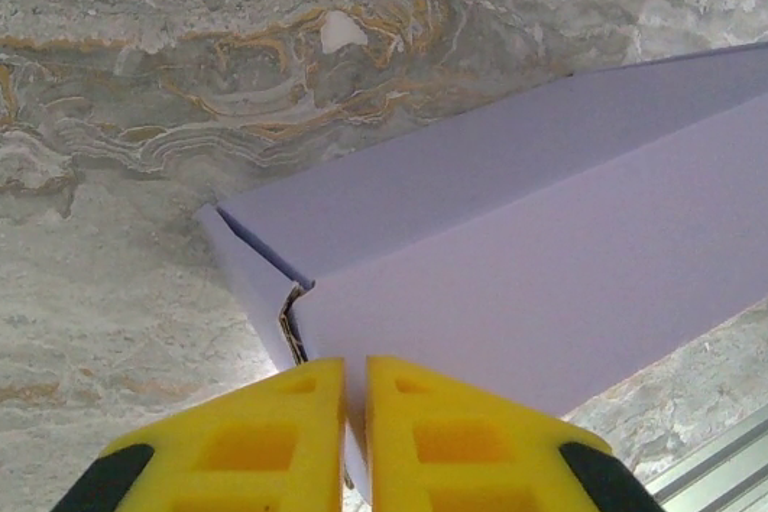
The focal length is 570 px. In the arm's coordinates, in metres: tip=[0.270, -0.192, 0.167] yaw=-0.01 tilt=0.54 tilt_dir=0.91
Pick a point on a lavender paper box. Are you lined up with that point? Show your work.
Lavender paper box: at (570, 248)
Where the gripper would land: (229, 254)
Gap right in the image ~ 0.050 m
Gap up in the image ~ 0.020 m
Image right, in the arm's axes = (cos(yaw), sin(yaw)) = (cos(-0.01), sin(-0.01)) = (1.000, -0.010)
Image up, in the arm's axes = (-sin(yaw), cos(yaw)) = (0.010, 1.000)
Move = gap right * image right + gap up * image up = 0.050 * (1.000, -0.010) + 0.020 * (0.010, 1.000) = (0.050, 0.019) m
Target = tip + move = (0.270, -0.192) + (0.050, 0.019) = (0.320, -0.173) m
Length of the move = sqrt(0.050**2 + 0.019**2) = 0.053 m
Lined up (within 0.02 m)? 0.053 >= 0.02, so no
